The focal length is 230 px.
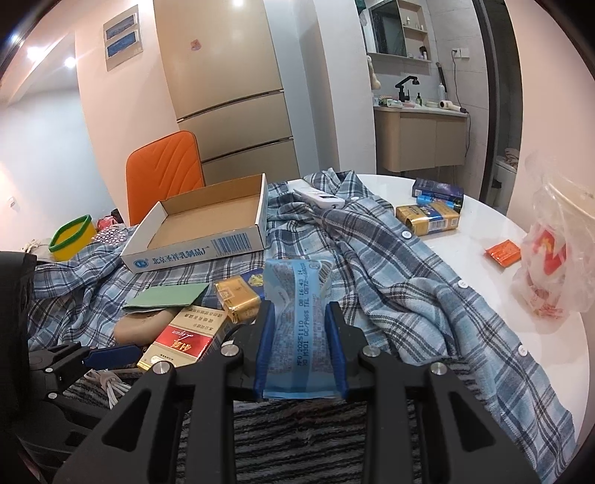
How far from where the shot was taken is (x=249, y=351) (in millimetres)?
77

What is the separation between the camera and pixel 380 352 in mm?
74

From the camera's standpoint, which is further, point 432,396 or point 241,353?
point 241,353

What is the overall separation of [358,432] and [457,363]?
9.1 centimetres

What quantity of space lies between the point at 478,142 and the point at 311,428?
203.4cm

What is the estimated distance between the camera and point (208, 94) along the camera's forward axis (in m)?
0.811

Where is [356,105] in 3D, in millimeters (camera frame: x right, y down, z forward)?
(321, -779, 1033)

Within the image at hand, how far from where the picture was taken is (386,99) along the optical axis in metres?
1.036

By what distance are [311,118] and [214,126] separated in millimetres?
829

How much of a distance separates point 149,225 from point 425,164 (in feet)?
5.197

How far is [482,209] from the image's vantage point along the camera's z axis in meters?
0.305

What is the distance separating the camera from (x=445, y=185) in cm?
34.5

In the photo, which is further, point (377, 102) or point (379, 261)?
point (377, 102)

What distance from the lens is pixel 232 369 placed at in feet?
0.228

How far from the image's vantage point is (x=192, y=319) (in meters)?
0.186

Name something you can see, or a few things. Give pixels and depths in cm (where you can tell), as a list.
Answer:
- blue tissue pack (298, 298): 10.8 cm
- orange sachet (504, 253)
- orange chair (164, 167): 60.3 cm
- plaid shirt (391, 268): 21.5 cm
- yellow tub (71, 238)
- plastic bag (547, 260)

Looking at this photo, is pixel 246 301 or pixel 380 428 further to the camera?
pixel 246 301

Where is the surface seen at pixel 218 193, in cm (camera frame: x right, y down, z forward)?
(-15.8, -11.2, 43.1)
